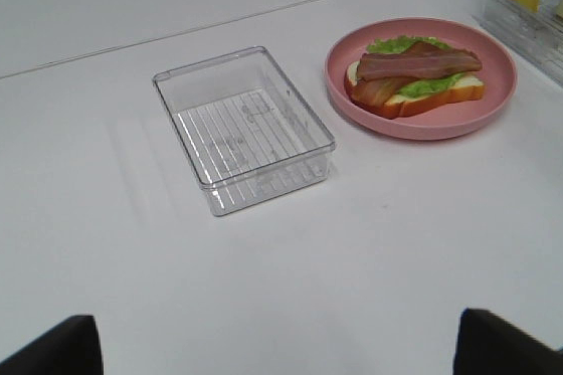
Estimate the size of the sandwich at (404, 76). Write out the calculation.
True span ≈ 15.1 cm
Opposite edges: (345, 84), (481, 66)
Span in the image = √((481 - 345)² + (84 - 66)²) = 137 px
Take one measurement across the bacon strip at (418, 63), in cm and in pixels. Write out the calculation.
True span ≈ 13.7 cm
Opposite edges: (357, 70), (476, 58)
Span in the image = √((476 - 357)² + (70 - 58)²) = 120 px
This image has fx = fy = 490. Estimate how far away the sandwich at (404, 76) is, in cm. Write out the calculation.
Depth = focal length × true span / span in the image = 490 × 15.1 / 137 = 54.0 cm
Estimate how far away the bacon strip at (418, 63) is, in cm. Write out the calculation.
Depth = focal length × true span / span in the image = 490 × 13.7 / 120 = 55.9 cm
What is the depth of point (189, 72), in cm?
55.5
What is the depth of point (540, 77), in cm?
58.9
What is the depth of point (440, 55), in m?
0.56
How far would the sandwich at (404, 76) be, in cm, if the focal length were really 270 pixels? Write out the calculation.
Depth = focal length × true span / span in the image = 270 × 15.1 / 137 = 29.8 cm
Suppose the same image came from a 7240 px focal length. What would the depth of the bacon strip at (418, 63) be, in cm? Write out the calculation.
Depth = focal length × true span / span in the image = 7240 × 13.7 / 120 = 826.6 cm
